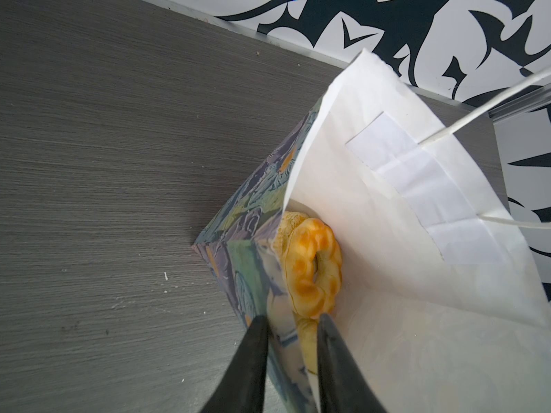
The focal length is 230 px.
Compared with the jaws, the bag at pixel (397,214) is off to the right.
Along the gripper's pointing direction, the bag at pixel (397,214) lies ahead of the fingertips by 9.1 centimeters.
